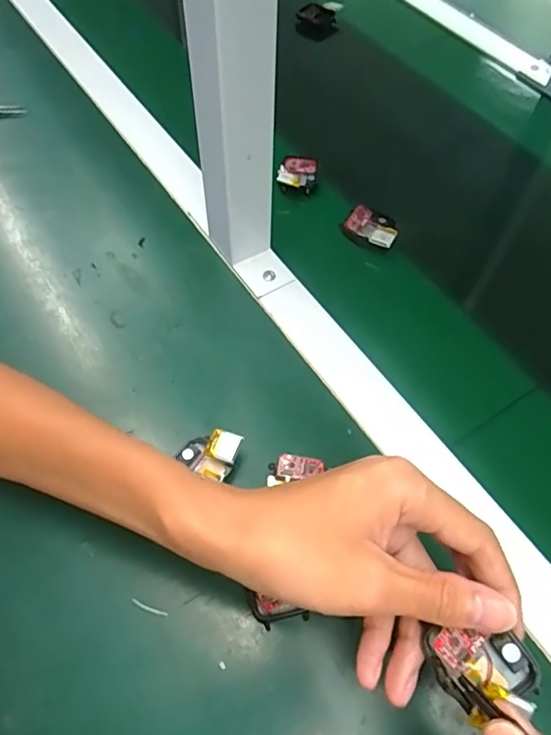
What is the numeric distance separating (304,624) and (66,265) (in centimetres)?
33.1

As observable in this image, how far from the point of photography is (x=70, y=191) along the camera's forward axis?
1.601ft

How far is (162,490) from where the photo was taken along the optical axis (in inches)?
9.36

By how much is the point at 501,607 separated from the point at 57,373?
32.1 cm

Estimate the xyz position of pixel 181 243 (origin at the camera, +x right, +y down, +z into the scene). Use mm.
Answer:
(-82, -108, 451)

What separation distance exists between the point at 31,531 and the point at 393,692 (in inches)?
8.98

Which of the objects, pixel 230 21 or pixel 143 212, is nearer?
pixel 230 21

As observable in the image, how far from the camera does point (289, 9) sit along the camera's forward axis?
25.23 inches

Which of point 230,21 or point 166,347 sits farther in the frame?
point 166,347

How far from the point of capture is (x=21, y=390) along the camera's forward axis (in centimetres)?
28.5

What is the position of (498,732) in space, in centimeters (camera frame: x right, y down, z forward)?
(8.4, 13.8, 19.6)

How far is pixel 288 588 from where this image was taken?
21.9 centimetres

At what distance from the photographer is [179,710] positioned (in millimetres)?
280

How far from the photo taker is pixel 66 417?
0.889 feet

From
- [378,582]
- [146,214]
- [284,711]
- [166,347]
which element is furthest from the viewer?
[146,214]

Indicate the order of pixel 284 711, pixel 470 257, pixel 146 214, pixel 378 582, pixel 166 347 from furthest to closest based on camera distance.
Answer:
pixel 470 257 → pixel 146 214 → pixel 166 347 → pixel 284 711 → pixel 378 582

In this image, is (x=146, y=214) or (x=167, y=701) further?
(x=146, y=214)

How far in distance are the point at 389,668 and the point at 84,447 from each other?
17.8cm

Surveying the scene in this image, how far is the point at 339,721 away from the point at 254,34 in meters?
0.39

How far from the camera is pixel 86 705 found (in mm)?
282

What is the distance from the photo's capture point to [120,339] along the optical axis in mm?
404

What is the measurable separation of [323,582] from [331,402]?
0.18 meters

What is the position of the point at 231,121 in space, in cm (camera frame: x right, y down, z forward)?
(-2.9, -16.0, 33.8)
